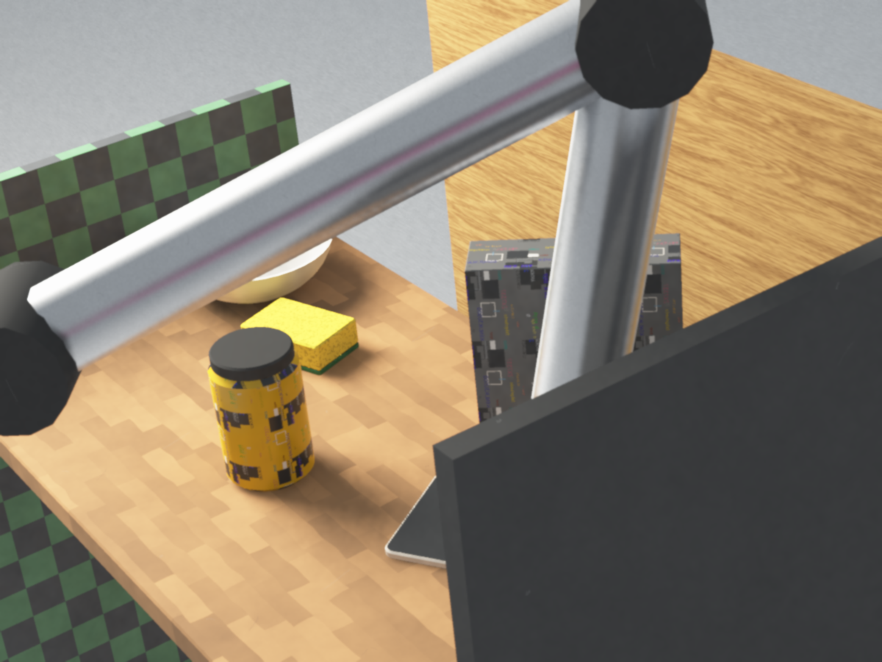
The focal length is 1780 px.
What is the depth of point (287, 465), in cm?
172.4
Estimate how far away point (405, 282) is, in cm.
208.6
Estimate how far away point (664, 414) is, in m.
1.066
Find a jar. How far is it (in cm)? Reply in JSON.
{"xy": [261, 408], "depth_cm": 168.4}
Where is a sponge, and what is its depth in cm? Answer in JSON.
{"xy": [311, 332], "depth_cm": 192.9}
